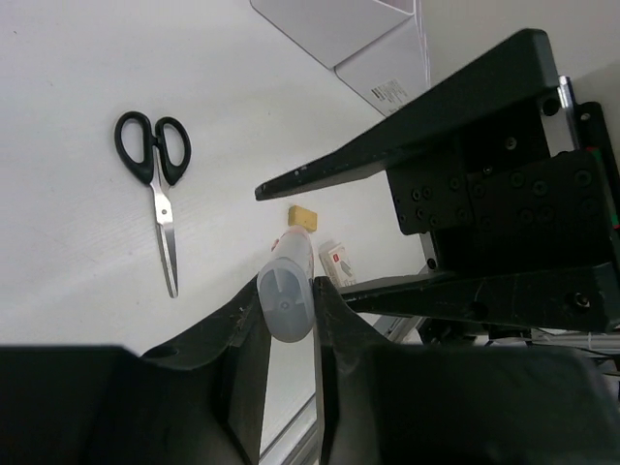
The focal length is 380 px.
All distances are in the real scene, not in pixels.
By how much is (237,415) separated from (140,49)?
0.361 metres

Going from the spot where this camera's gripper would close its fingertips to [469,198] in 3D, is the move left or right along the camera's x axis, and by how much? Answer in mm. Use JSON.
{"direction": "right", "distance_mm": 74}

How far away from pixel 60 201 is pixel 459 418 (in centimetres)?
30.6

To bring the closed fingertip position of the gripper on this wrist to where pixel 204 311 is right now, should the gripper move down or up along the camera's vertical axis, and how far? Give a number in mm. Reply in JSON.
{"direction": "down", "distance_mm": 46}

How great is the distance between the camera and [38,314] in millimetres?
246

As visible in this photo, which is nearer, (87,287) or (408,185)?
(408,185)

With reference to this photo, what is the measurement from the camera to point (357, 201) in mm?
511

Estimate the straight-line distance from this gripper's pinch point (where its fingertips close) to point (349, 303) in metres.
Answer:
0.027

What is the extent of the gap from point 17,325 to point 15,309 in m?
0.010

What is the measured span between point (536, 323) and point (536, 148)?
0.206 ft

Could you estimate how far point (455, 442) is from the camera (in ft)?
0.097

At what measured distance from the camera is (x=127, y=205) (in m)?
0.300

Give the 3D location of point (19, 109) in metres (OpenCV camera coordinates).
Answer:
(-0.201, -0.090, 0.263)

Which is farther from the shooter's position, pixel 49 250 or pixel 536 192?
pixel 49 250

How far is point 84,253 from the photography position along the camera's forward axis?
272mm

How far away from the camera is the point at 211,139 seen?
1.211 ft

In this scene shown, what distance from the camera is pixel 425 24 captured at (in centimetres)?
74.8

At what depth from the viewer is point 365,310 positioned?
0.157m

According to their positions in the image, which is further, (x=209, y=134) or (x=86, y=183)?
(x=209, y=134)

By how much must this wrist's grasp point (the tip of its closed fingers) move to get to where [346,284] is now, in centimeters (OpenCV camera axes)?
(5.2, 3.7, 29.2)

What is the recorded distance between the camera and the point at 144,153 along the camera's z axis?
0.314m

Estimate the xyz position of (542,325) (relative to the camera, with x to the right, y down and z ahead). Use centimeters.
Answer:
(8.2, 3.0, 13.1)

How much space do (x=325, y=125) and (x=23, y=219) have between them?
14.00 inches

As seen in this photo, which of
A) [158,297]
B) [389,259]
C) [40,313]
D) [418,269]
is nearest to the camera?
[40,313]

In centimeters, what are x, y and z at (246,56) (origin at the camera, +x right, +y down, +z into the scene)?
(-6.7, -20.5, 42.6)

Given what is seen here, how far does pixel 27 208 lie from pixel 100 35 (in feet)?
0.533

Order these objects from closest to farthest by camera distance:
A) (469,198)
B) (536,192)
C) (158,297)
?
(536,192) < (469,198) < (158,297)
